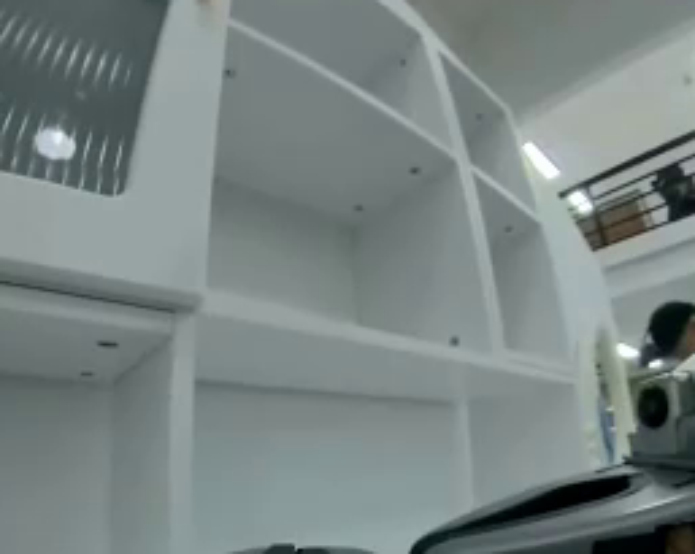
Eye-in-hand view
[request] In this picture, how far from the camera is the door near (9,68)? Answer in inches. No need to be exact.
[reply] 9 in
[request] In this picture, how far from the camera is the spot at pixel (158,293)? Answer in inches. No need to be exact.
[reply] 9 in
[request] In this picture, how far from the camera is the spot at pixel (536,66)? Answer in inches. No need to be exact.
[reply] 146 in
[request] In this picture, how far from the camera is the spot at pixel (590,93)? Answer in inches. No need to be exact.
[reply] 143 in
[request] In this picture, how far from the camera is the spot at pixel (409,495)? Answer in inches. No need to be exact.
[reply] 26 in
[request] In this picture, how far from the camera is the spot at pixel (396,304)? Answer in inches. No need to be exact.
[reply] 26 in
